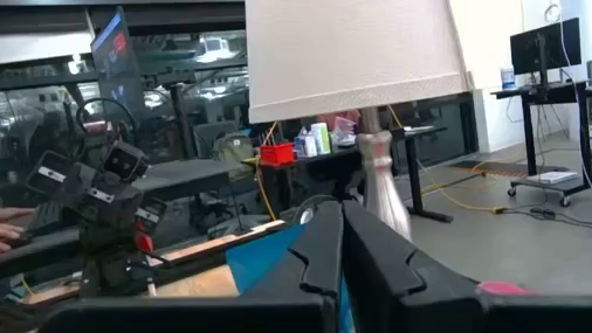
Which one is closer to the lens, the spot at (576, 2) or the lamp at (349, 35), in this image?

The lamp at (349, 35)

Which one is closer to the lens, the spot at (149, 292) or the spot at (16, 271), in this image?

The spot at (149, 292)

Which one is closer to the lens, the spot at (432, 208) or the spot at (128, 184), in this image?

The spot at (128, 184)

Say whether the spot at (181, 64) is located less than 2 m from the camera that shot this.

Nope

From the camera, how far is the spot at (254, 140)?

3.45 m

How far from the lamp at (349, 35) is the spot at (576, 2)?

4.51 m

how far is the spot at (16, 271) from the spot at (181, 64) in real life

2.79 m

